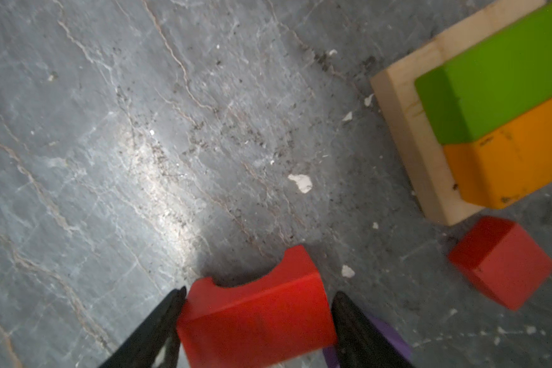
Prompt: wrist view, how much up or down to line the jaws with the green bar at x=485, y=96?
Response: 78 mm up

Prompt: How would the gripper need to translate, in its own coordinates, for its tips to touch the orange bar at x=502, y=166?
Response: 95 mm right, 55 mm up and 13 mm forward

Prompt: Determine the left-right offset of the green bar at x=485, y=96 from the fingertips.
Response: 85 mm right

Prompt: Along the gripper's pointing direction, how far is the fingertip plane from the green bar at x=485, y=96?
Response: about 21 mm

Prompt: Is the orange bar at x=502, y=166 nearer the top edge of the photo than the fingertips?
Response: yes

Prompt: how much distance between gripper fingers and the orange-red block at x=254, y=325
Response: about 12 mm

